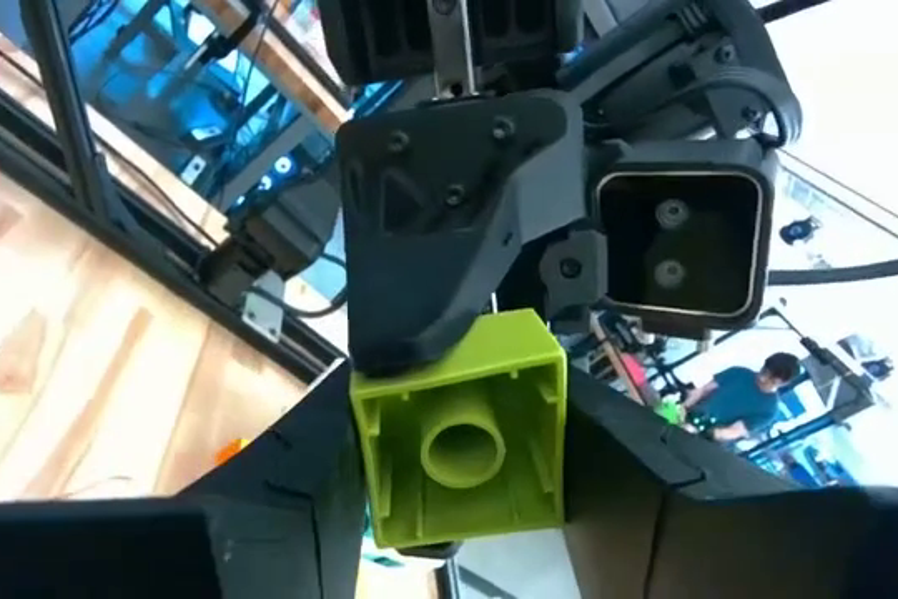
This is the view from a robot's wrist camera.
Query: Can you tell how far the yellowish translucent bin is from the camera, in inches? Round it. Don't use digits.
Result: Three inches.
